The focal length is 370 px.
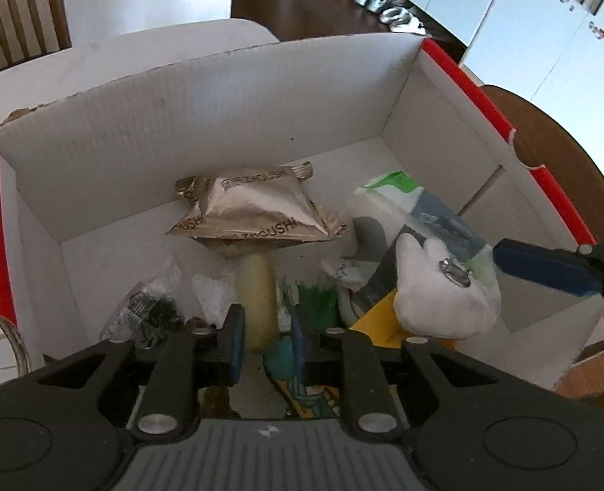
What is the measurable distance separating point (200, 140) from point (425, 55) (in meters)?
0.170

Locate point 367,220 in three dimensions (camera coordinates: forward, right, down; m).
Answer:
(0.205, 0.036, -0.014)

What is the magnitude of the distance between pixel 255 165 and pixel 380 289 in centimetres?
12.7

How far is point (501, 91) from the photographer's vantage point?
1.328ft

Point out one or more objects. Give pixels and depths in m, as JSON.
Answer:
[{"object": "white plush toy", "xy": [442, 291], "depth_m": 0.159}, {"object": "white cardboard box", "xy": [192, 135], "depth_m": 0.211}, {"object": "yellow packet", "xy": [375, 321], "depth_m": 0.164}, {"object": "gold foil snack packet", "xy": [257, 210], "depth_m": 0.207}, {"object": "pale yellow tube", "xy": [256, 296], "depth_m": 0.186}]

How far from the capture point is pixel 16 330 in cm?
10.2

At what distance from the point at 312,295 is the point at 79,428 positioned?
0.180 metres

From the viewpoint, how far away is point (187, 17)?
99.7 centimetres

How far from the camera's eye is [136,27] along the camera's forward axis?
0.926 m

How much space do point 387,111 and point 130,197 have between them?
210mm

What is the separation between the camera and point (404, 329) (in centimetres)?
16.3

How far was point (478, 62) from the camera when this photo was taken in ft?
5.088

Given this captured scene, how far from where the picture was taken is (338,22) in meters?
1.754

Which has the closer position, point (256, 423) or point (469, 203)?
point (256, 423)

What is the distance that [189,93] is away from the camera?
0.606 feet

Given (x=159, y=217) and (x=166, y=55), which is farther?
(x=166, y=55)

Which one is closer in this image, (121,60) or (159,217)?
(159,217)

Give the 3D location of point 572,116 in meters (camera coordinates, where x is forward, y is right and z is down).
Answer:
(1.260, 1.197, -0.532)
